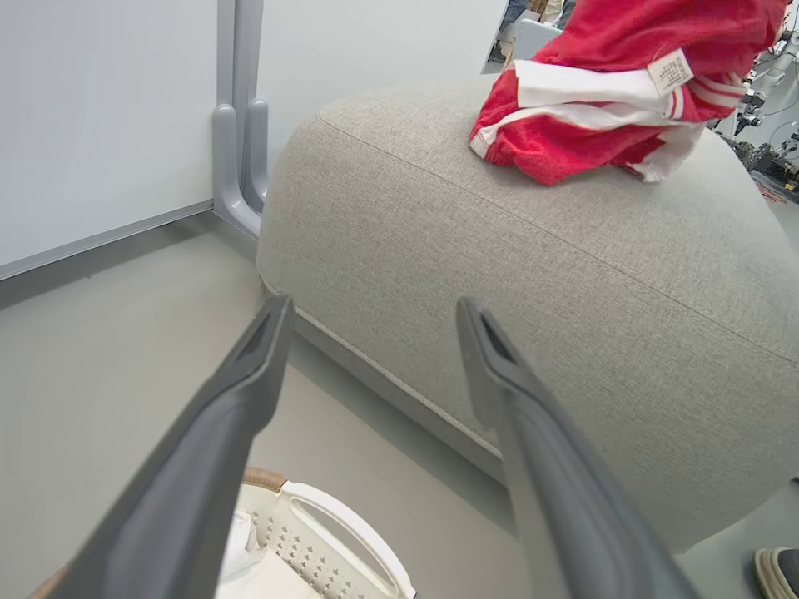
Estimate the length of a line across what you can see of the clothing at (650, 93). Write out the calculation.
Physical size ≈ 20.0 cm
Endpoints: (488, 93), (744, 93)
Size in the image = 744 - 488 = 256 px
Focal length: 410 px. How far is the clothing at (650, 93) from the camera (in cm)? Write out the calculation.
Distance = focal length · physical size / size in the image = 410 · 20.0 / 256 = 32.0 cm
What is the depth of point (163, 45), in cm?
49.1
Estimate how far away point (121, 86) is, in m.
0.477
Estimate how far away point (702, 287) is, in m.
0.292
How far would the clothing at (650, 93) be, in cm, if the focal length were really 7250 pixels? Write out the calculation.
Distance = focal length · physical size / size in the image = 7250 · 20.0 / 256 = 566.4 cm
